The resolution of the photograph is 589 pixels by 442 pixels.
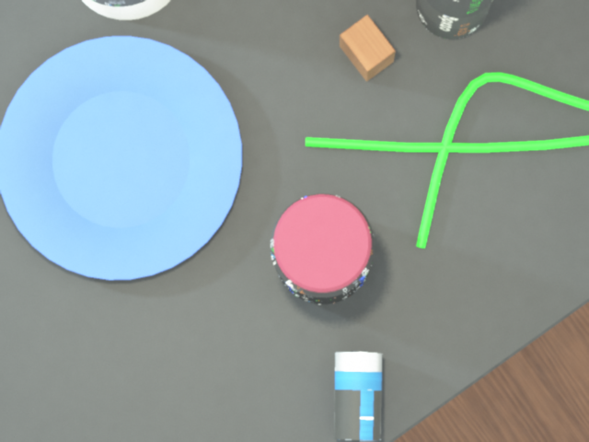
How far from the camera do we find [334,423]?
112.8 centimetres

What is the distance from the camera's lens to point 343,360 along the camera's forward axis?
1123mm

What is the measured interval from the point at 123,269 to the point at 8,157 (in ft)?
0.383

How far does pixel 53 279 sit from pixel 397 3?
0.322 m

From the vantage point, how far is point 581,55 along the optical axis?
3.844 ft

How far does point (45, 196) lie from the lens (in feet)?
3.811

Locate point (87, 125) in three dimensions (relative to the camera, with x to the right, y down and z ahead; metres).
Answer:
(-0.151, -0.069, 1.171)

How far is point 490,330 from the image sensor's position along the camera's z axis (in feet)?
3.779

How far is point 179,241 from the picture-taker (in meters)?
1.151

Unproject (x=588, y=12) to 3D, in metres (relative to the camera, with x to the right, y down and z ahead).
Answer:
(0.215, -0.153, 1.175)

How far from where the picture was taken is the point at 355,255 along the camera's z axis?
3.465 feet

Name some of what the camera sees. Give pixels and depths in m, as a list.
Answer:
- block [366, 48]: 1.137 m
- battery [358, 396]: 1.116 m

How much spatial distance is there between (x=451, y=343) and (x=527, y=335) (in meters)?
0.055

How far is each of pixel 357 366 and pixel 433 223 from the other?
0.122 m

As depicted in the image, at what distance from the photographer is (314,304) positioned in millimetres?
1157
